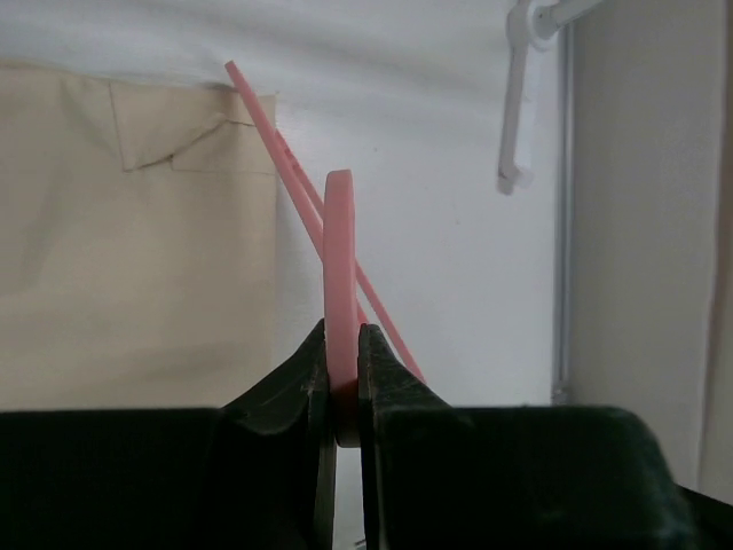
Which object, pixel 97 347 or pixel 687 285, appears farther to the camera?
pixel 687 285

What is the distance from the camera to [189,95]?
28.8 cm

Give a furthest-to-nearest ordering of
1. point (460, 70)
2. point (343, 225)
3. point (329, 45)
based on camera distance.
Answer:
point (460, 70)
point (329, 45)
point (343, 225)

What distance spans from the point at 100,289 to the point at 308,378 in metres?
0.24

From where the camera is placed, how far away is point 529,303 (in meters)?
0.56

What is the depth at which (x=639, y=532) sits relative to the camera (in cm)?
2.9

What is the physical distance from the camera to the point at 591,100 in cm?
61.6

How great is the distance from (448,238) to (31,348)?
0.36 m

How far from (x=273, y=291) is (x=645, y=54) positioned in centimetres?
56.1

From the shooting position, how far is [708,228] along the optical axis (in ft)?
1.73

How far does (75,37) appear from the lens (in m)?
0.28

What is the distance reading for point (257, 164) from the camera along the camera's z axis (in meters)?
0.32

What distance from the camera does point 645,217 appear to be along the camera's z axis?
576 mm

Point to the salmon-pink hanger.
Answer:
(339, 229)

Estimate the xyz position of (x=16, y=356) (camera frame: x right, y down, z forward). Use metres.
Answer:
(-0.212, 0.045, 0.266)

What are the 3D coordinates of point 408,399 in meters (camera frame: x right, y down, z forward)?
(0.007, 0.022, 0.082)

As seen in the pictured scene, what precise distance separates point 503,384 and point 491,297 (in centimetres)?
10.9

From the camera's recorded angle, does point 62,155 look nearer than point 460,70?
Yes
